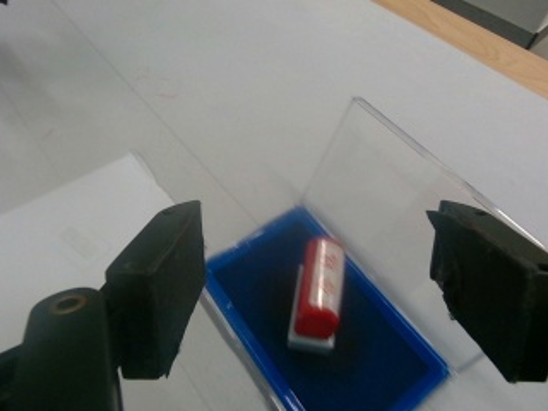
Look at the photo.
### What's the length of the vector from the small red-and-white stamp at (x=321, y=290) to the blue tray at (x=411, y=360)?
[A] 145 mm [B] 79 mm
B

### What's the camera's distance to the small red-and-white stamp at (x=321, y=290)?
[A] 77 mm [B] 36 mm [C] 164 mm [D] 348 mm
C

### how wide the small red-and-white stamp at (x=321, y=290) is?
[A] 22 mm [B] 36 mm
A

